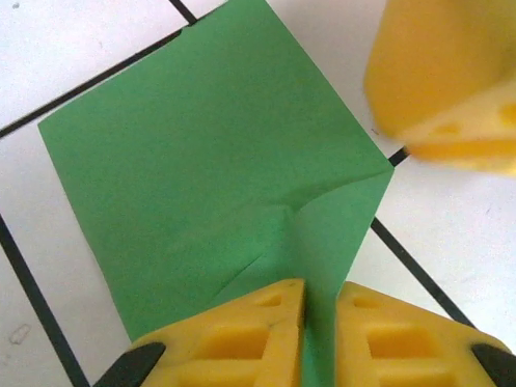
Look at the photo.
The green paper near (221, 175) is on the left or the right of the end effector? Left.
the depth at the green paper near (221, 175)? 0.147 metres.
